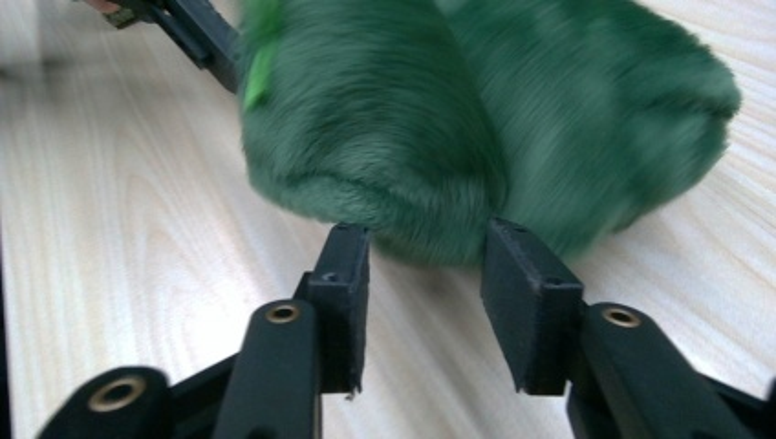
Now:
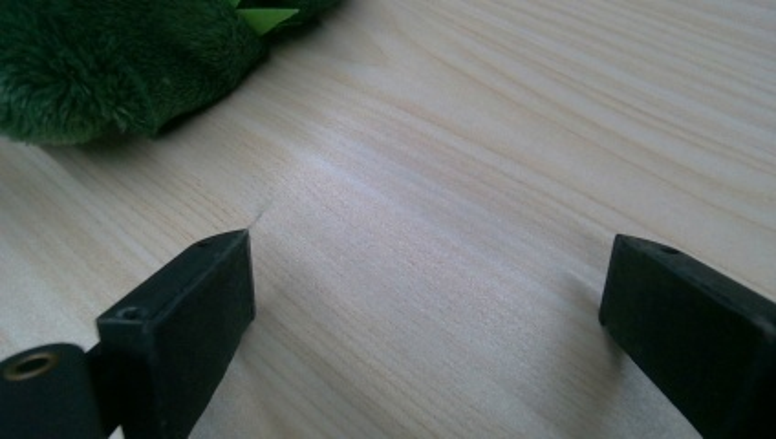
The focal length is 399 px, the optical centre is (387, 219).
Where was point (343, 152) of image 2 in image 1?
hidden
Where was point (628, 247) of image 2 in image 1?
on the gripper
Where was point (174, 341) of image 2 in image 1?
on the gripper
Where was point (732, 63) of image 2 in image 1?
out of view
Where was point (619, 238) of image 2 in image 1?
on the gripper
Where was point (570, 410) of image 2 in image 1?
out of view
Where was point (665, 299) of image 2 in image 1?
on the gripper
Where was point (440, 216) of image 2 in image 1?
out of view
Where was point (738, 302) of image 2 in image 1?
on the gripper
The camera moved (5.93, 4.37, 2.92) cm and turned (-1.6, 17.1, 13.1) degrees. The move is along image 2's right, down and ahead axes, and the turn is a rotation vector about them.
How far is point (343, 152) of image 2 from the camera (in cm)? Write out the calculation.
Match in image 1: hidden, so can't triangulate
Depth ~ 12.4 cm
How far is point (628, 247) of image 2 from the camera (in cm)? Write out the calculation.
Match in image 1: it moves with the camera, so can't triangulate
Depth ~ 7.8 cm
